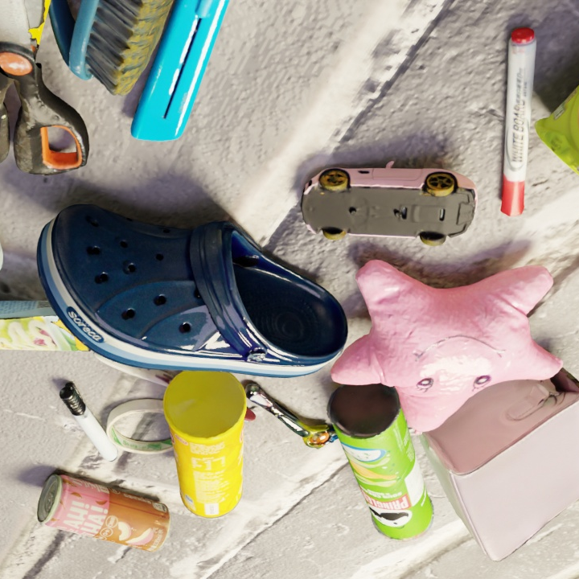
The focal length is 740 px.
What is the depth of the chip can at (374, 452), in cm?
76.6
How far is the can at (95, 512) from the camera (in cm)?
84.7
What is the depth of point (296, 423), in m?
0.73
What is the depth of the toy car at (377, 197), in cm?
52.7
